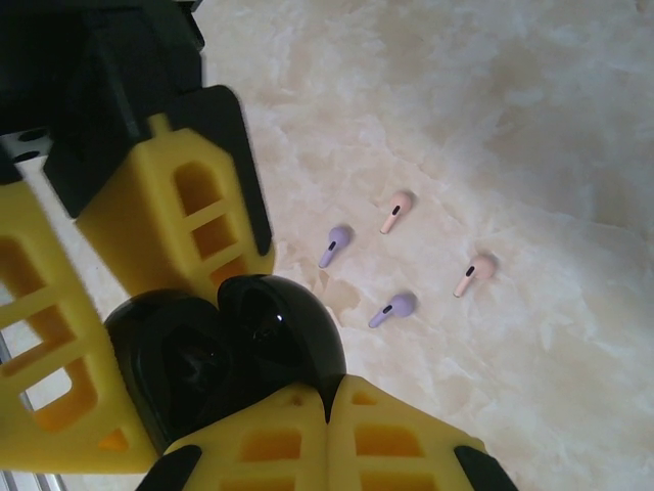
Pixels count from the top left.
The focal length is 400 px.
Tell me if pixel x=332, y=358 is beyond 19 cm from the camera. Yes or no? no
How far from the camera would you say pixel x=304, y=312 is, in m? The camera is 0.081 m from pixel x=304, y=312.
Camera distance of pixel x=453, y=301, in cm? Looks like 27.8 cm.
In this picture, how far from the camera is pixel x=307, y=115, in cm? Somewhere near 35.2 cm.
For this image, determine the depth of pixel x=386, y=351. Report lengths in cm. Roughly 28.3 cm.
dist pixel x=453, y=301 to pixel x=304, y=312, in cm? My estimate is 21.9 cm.
